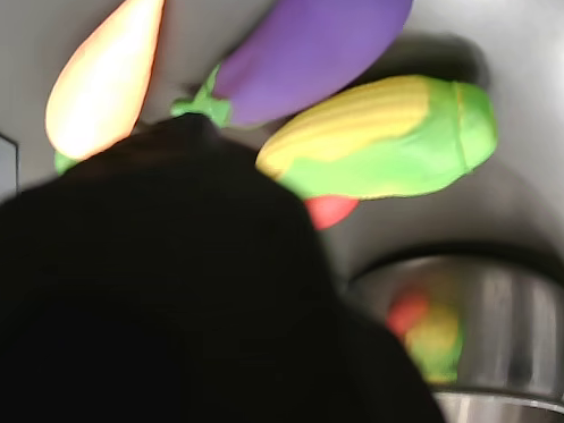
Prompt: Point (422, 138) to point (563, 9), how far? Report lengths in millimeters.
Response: Around 85 mm, point to point.

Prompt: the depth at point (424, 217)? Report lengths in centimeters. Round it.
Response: About 28 cm.

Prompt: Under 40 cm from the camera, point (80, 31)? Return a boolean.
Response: True

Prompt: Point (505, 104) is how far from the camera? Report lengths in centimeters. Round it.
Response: Looks like 20 cm.

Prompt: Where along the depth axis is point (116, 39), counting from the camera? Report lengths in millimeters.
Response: Looks like 200 mm.

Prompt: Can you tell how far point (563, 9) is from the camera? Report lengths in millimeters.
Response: 154 mm, roughly.

